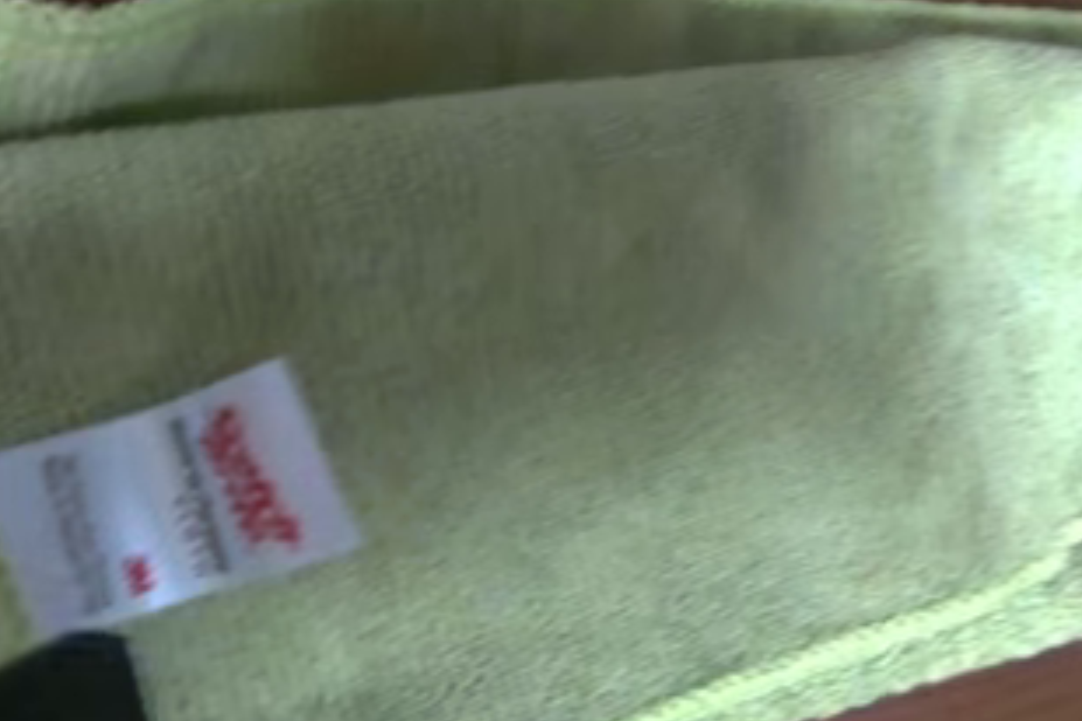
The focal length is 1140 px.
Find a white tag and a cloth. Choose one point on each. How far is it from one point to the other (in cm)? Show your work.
White tag: at (159, 505), depth ≈ 11.9 cm
Cloth: at (866, 330), depth ≈ 16.5 cm
Gap across the image ≈ 8.4 cm
Depth gap = 16.5 - 11.9 = 4.6 cm
Total distance = √(gap across the image² + depth gap²) = √(8.4² + 4.6²) = 9.6 cm
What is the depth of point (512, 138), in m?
0.14
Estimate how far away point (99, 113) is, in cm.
12.9
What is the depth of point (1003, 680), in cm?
19.4
